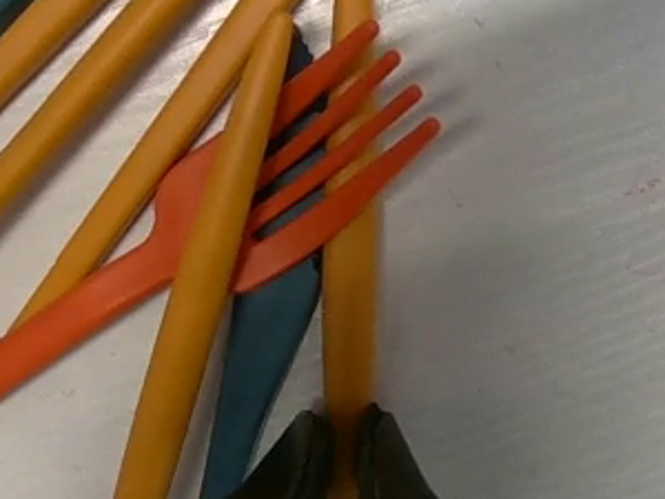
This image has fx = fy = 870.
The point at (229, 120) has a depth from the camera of 13.1 cm.
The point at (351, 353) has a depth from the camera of 14.2 cm.
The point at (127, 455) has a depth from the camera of 14.3 cm.
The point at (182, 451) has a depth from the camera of 15.1 cm.
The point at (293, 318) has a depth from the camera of 14.3 cm.
